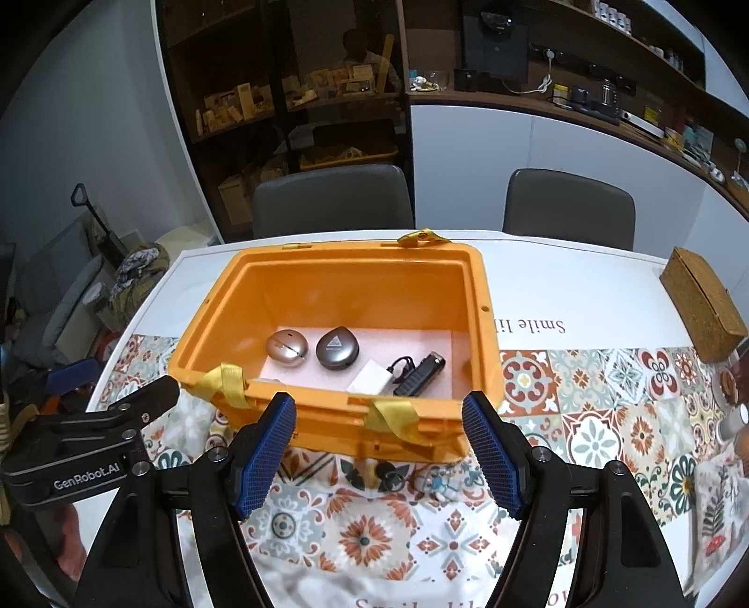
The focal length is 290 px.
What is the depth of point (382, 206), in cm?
60.9
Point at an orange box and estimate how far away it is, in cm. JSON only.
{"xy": [337, 290], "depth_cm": 35.1}
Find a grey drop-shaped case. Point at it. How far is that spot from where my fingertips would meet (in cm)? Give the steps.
Where the fingertips would meet: pixel (381, 401), depth ≈ 12.9 cm
Grey drop-shaped case: pixel (337, 349), depth ≈ 35.4 cm
Ahead = object depth - fingertip depth = 35.4 - 12.9 = 22.5 cm
Right of the fingertips ≈ -5.2 cm
Down from the fingertips ≈ -0.3 cm
Distance = sqrt(ahead^2 + right^2 + down^2) = sqrt(22.5^2 + (-5.2)^2 + (-0.3)^2) = 23.1 cm
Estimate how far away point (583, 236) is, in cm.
53.0
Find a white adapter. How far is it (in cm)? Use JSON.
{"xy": [372, 378], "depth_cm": 31.4}
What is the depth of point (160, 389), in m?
0.121
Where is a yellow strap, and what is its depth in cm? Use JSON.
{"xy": [389, 416], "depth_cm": 17.4}
